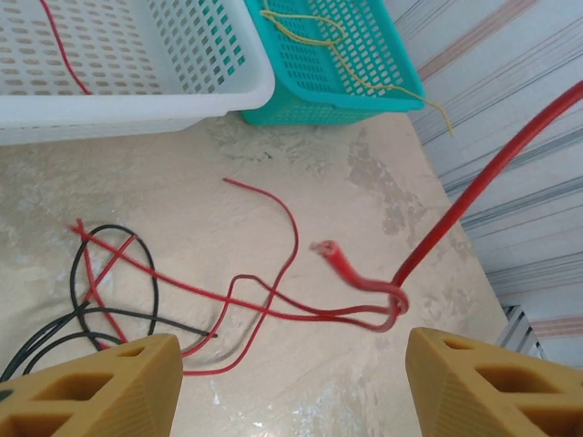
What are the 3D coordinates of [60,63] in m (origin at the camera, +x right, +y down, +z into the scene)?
(-0.190, -0.128, 0.293)

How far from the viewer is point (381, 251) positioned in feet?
1.544

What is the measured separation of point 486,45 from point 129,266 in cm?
65.6

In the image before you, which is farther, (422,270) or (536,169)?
(536,169)

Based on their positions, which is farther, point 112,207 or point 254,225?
point 254,225

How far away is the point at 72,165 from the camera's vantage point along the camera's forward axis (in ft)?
0.911

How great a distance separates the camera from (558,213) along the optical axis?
1.922ft

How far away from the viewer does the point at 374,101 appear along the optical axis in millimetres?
382

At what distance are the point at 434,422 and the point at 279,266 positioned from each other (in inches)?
11.38

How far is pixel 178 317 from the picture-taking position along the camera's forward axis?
0.287m

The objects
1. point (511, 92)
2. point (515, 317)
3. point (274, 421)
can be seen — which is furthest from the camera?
point (515, 317)

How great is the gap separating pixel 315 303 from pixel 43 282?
0.244m

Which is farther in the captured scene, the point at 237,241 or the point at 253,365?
the point at 237,241

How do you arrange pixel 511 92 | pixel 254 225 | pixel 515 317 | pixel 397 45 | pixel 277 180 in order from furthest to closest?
1. pixel 515 317
2. pixel 511 92
3. pixel 397 45
4. pixel 277 180
5. pixel 254 225

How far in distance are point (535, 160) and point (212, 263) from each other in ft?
1.875

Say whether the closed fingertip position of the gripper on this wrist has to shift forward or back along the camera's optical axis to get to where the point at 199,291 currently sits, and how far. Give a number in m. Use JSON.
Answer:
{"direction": "forward", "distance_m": 0.210}

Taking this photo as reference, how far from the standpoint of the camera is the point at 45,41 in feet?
0.957

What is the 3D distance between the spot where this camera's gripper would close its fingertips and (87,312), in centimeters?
21.1

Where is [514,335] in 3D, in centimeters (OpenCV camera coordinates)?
(39.0, 20.5, 60.5)

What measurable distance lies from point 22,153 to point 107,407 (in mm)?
271

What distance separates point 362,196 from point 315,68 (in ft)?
0.659

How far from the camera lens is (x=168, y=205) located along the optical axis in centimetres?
31.5

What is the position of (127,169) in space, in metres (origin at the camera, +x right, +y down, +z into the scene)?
(-0.138, -0.040, 0.303)

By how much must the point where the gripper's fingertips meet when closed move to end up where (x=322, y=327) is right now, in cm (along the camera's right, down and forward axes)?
(3.5, 8.2, 27.6)

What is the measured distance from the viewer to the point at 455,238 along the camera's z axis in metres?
0.604

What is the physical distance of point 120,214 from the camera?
28.7cm

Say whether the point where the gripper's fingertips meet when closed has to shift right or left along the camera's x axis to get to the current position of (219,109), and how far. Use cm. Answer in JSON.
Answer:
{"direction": "left", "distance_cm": 4.9}
